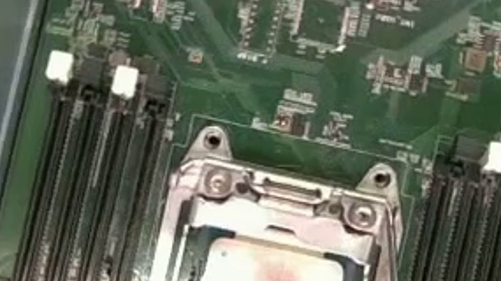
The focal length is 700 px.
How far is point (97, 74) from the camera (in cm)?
20.9
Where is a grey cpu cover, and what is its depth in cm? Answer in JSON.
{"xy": [280, 204], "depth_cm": 21.9}
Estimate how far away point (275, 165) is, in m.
0.225
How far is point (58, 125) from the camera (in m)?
0.222
